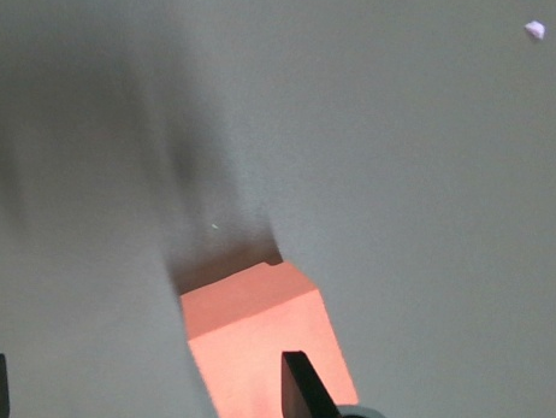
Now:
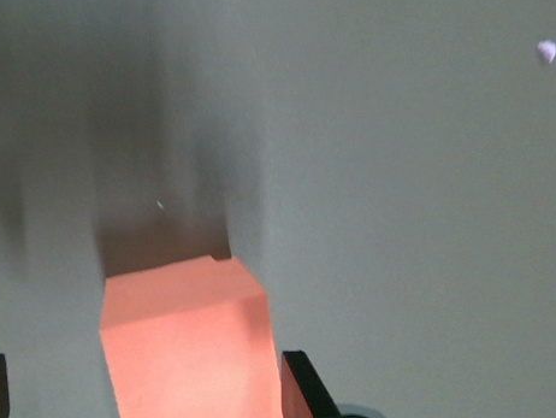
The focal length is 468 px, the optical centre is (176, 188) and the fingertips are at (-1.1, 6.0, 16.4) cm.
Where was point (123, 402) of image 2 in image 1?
[216, 396]
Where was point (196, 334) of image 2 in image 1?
[267, 333]
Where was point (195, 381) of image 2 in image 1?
[273, 371]
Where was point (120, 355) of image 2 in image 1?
[208, 359]
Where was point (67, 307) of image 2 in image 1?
[152, 324]
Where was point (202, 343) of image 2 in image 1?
[274, 340]
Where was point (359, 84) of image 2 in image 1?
[368, 93]
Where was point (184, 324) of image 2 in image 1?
[255, 326]
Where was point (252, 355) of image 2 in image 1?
[316, 346]
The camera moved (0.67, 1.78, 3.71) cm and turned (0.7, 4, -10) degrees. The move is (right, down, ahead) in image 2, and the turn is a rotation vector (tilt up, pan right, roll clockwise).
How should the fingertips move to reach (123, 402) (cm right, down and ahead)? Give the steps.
Match in image 1: (216, 396)
Lens distortion: small
Corrected for the turn = (216, 396) rotated by (-0.7, -4, 10) degrees = (146, 404)
Disparity in x = 146 − 123 = 23 px
Pixels from centre = 146 − 176 = -30 px
Depth = (focal length × move right − pixels from centre × move ahead) / disparity = (468 × 0.67 − (-30) × 3.71) / 23 = (313.56 − (-111.3)) / 23 = 424.86 / 23 = 18.5 cm
Right of the camera = (x − centre x) × depth / focal length = (123 − 176) × 18.5 / 468 = -2.1 cm
Down from the camera = (y − centre y) × depth / focal length = (402 − 188) × 18.5 / 468 = 8.5 cm
From the fingertips = (right, down, depth) − fingertips = (-2.1, 8.5, 18.5) − (-1.1, 6.0, 16.4) = (-1.0, 2.5, 2.1) cm
Between the fingers? no
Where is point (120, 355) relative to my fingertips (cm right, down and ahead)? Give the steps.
Match in image 1: (208, 359)
Lens distortion: small
Corrected for the turn = (208, 359) rotated by (-0.7, -4, 10) degrees = (145, 366)
Disparity in x = 145 − 120 = 25 px
Pixels from centre = 145 − 176 = -31 px
Depth = (focal length × move right − pixels from centre × move ahead) / disparity = (468 × 0.67 − (-31) × 3.71) / 25 = (313.56 − (-115.01)) / 25 = 428.57 / 25 = 17.1 cm
Right of the camera = (x − centre x) × depth / focal length = (120 − 176) × 17.1 / 468 = -2.0 cm
Down from the camera = (y − centre y) × depth / focal length = (355 − 188) × 17.1 / 468 = 6.1 cm
From the fingertips = (right, down, depth) − fingertips = (-2.0, 6.1, 17.1) − (-1.1, 6.0, 16.4) = (-0.9, 0.1, 0.7) cm
Between the fingers? maybe
